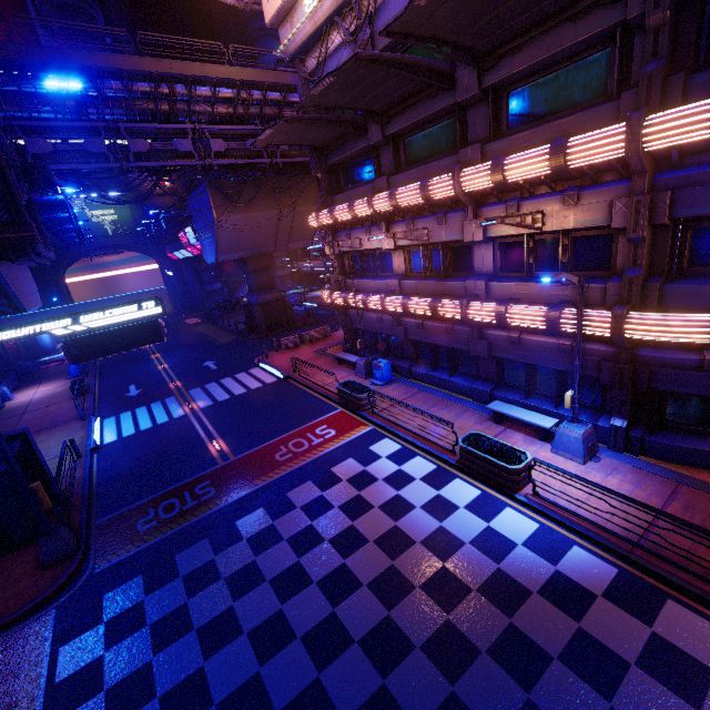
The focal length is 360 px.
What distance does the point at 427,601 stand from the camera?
26.6 feet

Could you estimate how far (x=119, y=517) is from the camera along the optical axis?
12.5 m

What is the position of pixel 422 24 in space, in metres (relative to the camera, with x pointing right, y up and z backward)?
(1.72, 8.47, -9.11)

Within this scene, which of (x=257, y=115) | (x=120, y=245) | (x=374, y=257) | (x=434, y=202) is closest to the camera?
(x=434, y=202)

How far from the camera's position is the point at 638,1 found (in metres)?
8.13

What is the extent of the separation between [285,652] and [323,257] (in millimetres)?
52223

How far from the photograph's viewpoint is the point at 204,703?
272 inches

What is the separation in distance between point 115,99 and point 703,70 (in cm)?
2749

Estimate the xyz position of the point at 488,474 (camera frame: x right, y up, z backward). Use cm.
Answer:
(419, -373, -1112)

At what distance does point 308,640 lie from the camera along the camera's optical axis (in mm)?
7703

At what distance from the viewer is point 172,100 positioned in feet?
73.8

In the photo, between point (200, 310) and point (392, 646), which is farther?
point (200, 310)

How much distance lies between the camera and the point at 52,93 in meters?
19.4

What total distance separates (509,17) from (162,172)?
2270 centimetres

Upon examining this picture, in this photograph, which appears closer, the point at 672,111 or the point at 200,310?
the point at 672,111

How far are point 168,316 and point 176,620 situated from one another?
57.3 metres

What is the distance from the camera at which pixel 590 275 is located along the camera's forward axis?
36.9 feet

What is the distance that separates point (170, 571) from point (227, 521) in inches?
78.1

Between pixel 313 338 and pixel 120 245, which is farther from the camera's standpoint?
pixel 120 245

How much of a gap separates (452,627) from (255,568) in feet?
17.1

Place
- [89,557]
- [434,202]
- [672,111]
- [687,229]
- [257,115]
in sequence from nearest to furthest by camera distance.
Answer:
[672,111] → [687,229] → [89,557] → [434,202] → [257,115]

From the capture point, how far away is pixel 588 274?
1129 centimetres

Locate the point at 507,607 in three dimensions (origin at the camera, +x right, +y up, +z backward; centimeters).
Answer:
(332, -549, -772)
